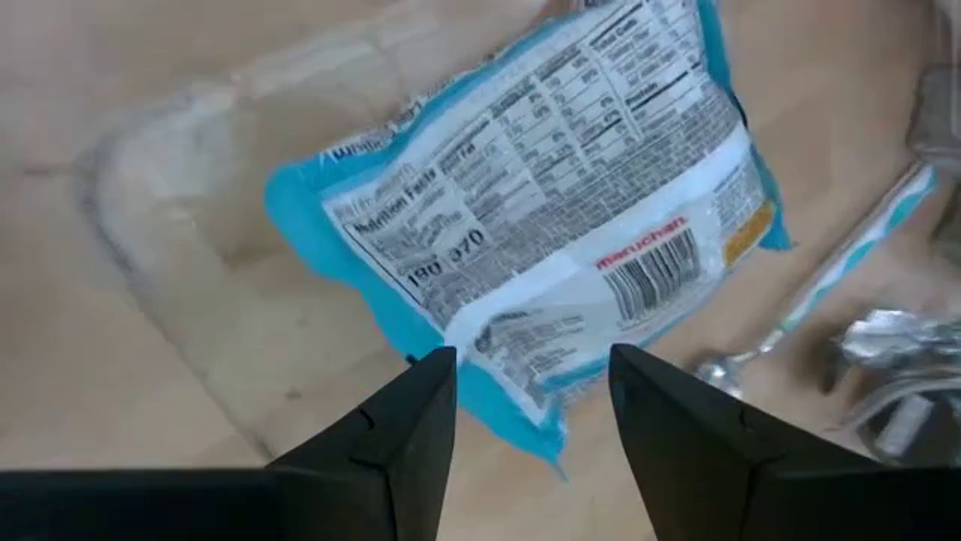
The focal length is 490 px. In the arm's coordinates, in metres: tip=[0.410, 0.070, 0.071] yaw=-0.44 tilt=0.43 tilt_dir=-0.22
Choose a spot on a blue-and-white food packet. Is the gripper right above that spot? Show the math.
Blue-and-white food packet: pixel (556, 196)
Where the gripper would land: (475, 317)
Gap right in the image ≈ 0.024 m
Gap up in the image ≈ 0.033 m
Image right, in the arm's axes = (cos(yaw), sin(yaw)) = (cos(-0.44), sin(-0.44)) = (0.905, -0.426)
Image up, in the arm's axes = (-sin(yaw), cos(yaw)) = (0.426, 0.905)
Move = gap right · image right + gap up · image up = 0.024 · (0.905, -0.426) + 0.033 · (0.426, 0.905) = (0.036, 0.020) m
New position = tip + move = (0.410, 0.070) + (0.036, 0.020) = (0.446, 0.090) m
Distance to move = √(0.036² + 0.020²) = 0.041 m
Lined up (within 0.02 m)? 0.041 ≥ 0.02, so no
